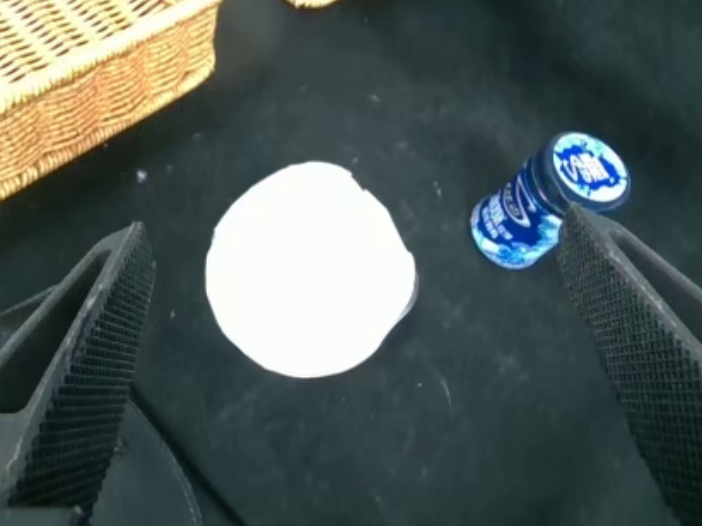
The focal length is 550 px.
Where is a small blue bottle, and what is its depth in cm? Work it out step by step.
Pixel: (578, 171)
Edges: (477, 245), (616, 152)
Size in the image = sqrt((616 - 477)^2 + (245 - 152)^2) = 167 px
True size: about 8.8 cm
Distance from the camera = focal length * true size / size in the image = 550 * 8.8 / 167 = 29.0 cm
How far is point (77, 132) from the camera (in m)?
0.274
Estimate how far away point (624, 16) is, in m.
0.461
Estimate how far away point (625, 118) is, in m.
0.413
